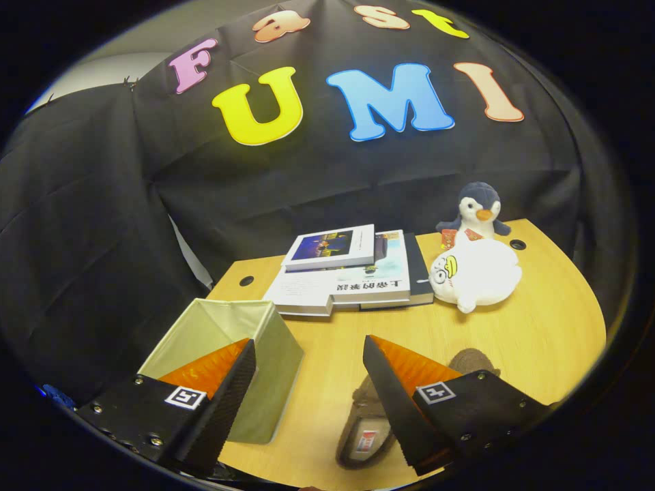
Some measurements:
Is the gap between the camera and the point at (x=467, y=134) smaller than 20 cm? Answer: no
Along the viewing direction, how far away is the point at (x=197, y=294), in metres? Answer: It's about 0.999 m away.
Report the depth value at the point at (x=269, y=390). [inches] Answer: About 10.1 in.
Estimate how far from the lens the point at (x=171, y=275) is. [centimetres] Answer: It's about 85.9 cm away.
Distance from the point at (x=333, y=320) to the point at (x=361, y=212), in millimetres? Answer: About 469 mm apart.
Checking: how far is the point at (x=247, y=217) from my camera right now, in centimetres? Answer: 85.1 cm.
